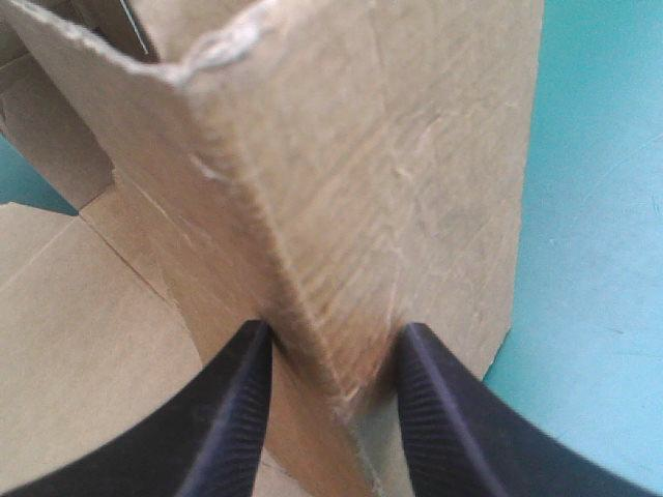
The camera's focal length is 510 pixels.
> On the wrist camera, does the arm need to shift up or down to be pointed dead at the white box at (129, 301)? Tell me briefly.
I can't spot any white box.
